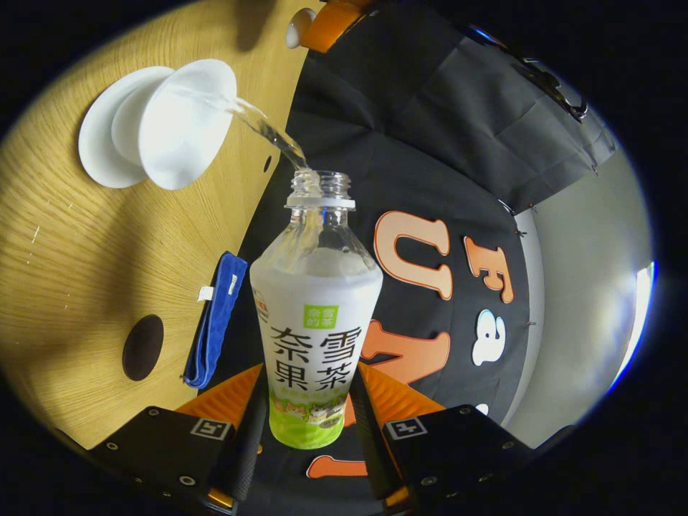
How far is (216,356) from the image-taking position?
1.112ft

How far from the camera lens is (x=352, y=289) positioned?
0.08 metres

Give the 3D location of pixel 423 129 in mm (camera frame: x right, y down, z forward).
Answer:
(328, -556, 721)

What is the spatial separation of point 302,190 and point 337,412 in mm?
131

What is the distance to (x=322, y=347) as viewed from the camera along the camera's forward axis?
0.08 metres

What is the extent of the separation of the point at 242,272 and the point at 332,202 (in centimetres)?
45.5

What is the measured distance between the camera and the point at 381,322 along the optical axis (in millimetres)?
560

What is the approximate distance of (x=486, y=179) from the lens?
3.002 feet

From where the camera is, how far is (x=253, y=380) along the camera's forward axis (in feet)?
0.32

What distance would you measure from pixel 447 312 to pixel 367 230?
382 mm

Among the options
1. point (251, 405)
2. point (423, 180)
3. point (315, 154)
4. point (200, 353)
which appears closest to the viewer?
point (251, 405)

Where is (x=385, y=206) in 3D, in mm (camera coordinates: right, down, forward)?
(131, -175, 677)

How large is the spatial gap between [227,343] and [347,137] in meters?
0.80

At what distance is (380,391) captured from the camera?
0.09 m

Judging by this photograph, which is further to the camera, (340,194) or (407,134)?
(407,134)

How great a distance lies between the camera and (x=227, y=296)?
1.293 ft

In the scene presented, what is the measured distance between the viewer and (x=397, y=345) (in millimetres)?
548

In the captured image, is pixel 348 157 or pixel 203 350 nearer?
pixel 203 350

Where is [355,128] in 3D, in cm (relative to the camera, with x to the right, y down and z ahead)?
(6.0, -52.7, 70.8)

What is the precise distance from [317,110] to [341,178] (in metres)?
0.81

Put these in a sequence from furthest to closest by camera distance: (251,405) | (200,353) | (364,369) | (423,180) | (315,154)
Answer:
(423,180), (315,154), (200,353), (364,369), (251,405)

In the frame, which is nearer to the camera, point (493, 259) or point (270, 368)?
point (270, 368)

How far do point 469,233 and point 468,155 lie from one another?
1.273ft
